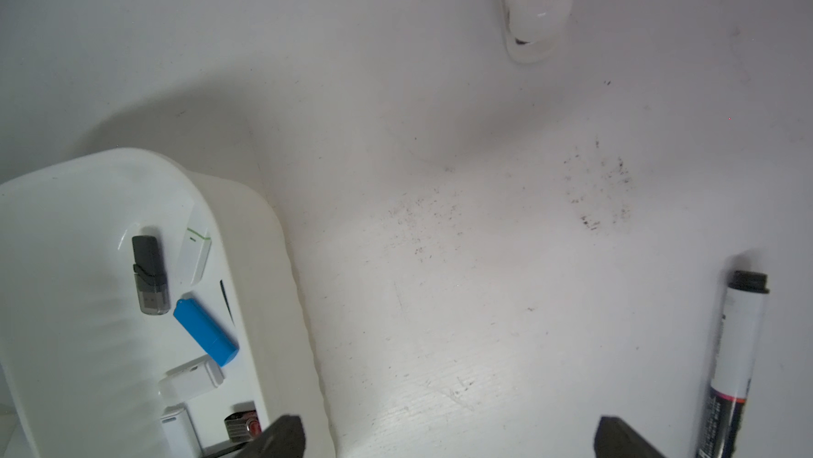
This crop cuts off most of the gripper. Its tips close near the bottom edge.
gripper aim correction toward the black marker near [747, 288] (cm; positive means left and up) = -16.1, +0.2
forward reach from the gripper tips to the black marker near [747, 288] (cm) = 7.8
